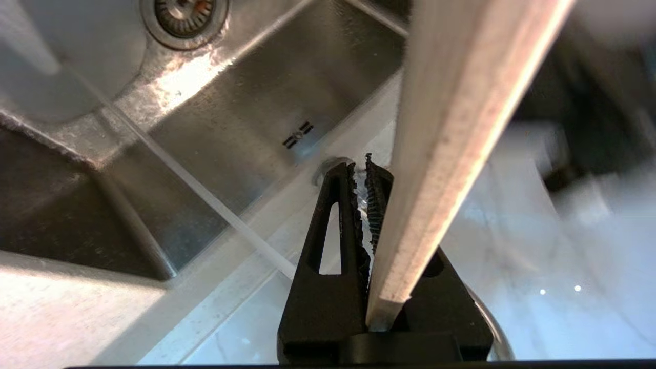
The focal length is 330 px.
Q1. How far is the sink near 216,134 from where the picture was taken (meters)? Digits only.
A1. 0.478

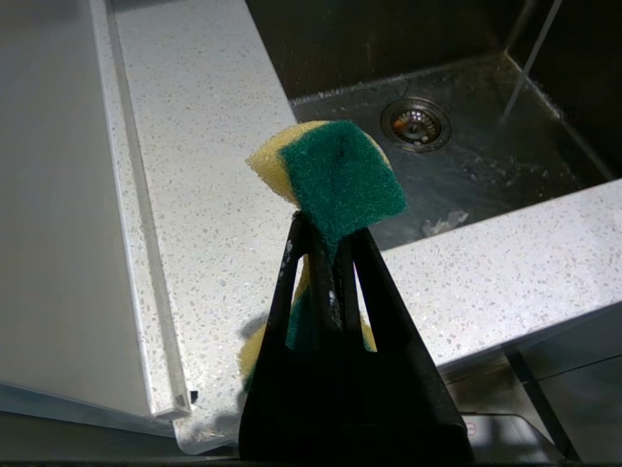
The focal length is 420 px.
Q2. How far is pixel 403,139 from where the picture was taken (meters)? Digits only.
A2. 0.708

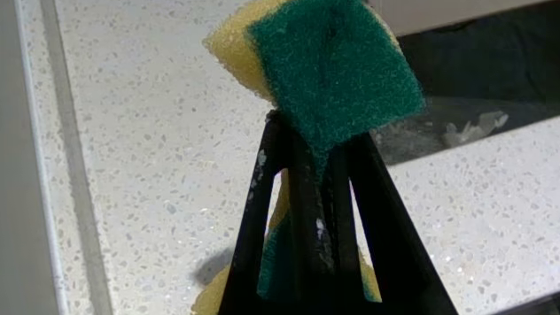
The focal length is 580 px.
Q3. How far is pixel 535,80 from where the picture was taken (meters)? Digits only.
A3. 0.664

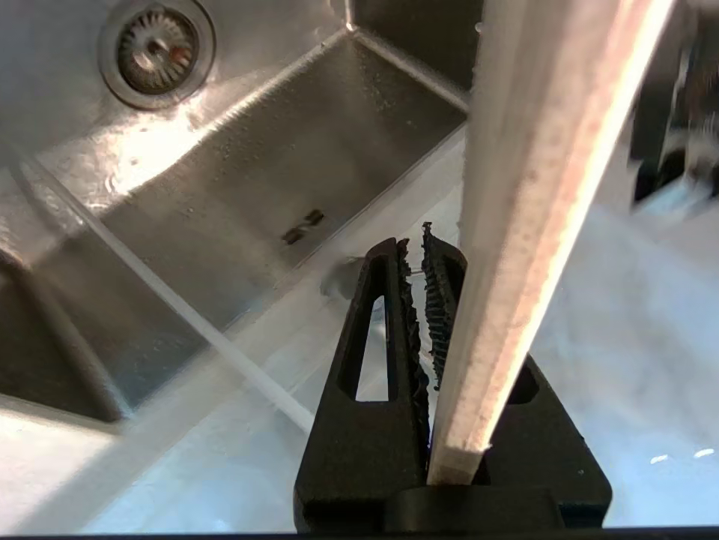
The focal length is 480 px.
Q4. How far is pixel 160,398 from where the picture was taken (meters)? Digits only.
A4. 0.448

